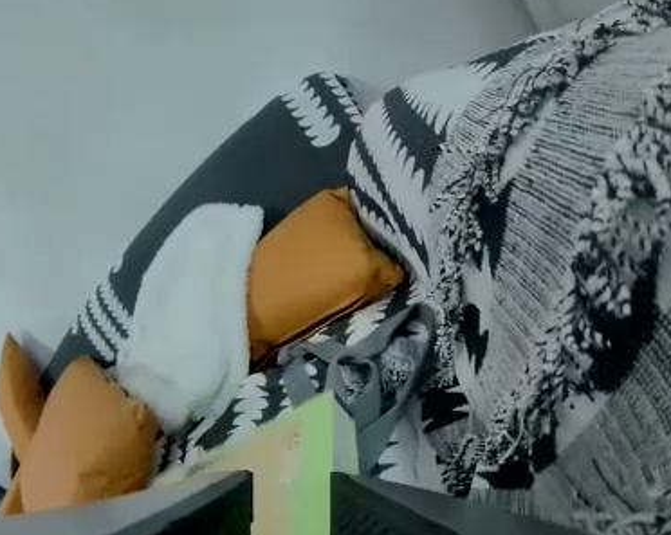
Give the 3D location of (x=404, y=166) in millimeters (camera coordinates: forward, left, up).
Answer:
(187, -47, 68)

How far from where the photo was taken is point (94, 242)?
0.498m

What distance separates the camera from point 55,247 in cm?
47.8

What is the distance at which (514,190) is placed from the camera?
0.284ft

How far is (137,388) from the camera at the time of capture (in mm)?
364

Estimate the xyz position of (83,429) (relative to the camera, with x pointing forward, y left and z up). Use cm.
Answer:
(20.4, 30.6, -18.1)

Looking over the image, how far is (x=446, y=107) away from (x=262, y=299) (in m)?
0.262

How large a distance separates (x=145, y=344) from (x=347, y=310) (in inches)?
15.95

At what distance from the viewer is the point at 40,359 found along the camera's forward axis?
58.2 centimetres

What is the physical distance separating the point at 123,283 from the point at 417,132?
598mm

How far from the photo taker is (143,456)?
202 millimetres

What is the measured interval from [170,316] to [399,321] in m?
0.346

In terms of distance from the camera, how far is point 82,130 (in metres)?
0.406

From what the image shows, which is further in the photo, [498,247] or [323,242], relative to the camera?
[323,242]

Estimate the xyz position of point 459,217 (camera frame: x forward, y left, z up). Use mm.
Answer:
(120, -54, 23)

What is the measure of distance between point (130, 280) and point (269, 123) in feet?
1.342

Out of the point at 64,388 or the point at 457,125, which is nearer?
the point at 457,125

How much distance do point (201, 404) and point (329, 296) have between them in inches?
9.04

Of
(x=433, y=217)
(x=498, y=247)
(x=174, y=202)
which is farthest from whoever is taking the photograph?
(x=174, y=202)

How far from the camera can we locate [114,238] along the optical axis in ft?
1.657

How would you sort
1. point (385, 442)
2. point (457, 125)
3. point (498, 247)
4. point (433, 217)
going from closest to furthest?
point (498, 247) → point (457, 125) → point (433, 217) → point (385, 442)

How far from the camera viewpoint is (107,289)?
0.494 meters

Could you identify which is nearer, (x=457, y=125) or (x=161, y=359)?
(x=457, y=125)
